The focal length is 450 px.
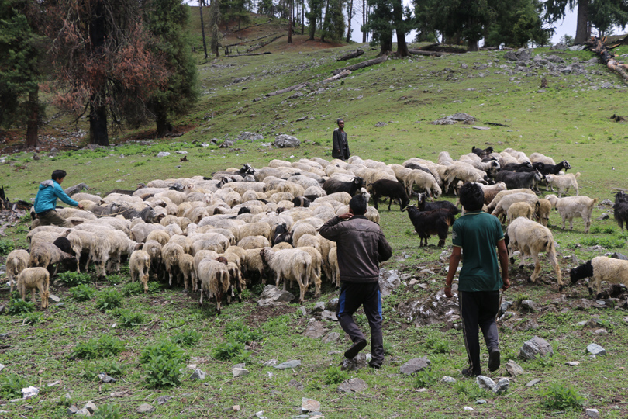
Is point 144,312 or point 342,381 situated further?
point 144,312

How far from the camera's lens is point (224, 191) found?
47.9 ft

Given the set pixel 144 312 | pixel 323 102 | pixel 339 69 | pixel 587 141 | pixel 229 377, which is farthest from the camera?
pixel 339 69

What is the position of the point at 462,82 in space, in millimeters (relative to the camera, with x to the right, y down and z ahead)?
(11435, -9763, 34500)

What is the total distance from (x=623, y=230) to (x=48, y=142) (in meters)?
34.1

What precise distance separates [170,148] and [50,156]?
6.14 metres

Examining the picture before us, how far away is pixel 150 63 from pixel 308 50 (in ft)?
132

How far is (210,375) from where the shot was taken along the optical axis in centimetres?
567

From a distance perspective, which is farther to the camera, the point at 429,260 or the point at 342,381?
the point at 429,260

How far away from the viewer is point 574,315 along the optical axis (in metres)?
6.20

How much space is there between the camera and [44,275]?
7848mm

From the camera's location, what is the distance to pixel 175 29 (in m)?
33.4

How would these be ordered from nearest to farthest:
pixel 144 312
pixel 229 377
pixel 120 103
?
pixel 229 377
pixel 144 312
pixel 120 103

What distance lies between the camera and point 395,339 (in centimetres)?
646

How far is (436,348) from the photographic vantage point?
5.88 m

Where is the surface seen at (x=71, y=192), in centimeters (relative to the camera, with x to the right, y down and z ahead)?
(-871, -63, 1611)

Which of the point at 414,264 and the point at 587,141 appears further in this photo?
the point at 587,141

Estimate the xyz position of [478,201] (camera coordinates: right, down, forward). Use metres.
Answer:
(1.84, -0.09, 5.02)

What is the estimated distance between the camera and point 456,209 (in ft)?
37.2

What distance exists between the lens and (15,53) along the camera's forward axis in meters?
25.6

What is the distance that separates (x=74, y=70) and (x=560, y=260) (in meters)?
26.0

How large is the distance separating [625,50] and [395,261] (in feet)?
131

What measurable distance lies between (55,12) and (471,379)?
92.7 ft
